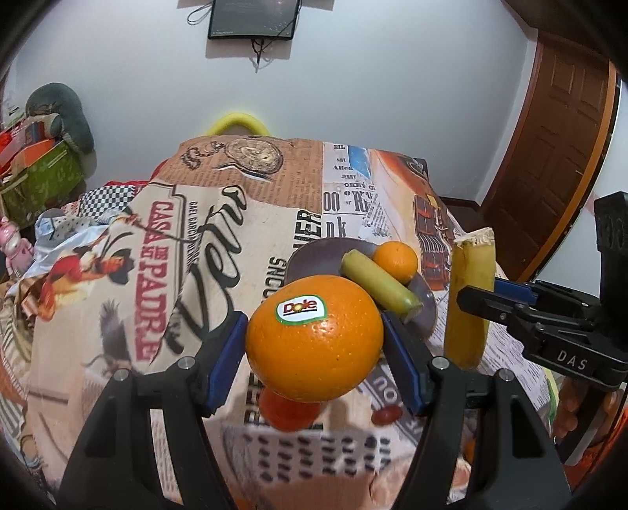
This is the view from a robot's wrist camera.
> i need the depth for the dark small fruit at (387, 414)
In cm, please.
17.5
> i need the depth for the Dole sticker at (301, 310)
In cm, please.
9.2
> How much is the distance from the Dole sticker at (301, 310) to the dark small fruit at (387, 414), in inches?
6.5
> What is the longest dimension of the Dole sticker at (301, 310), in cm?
2.0
